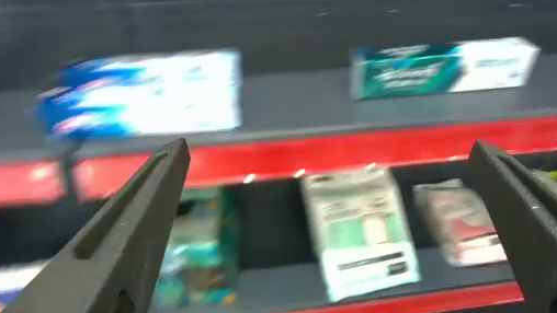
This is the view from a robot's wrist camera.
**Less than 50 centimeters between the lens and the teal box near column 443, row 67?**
yes

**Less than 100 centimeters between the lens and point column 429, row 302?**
yes

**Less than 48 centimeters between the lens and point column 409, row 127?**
yes

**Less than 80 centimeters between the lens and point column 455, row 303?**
yes

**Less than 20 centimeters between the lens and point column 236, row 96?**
no

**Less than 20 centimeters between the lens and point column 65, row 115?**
no

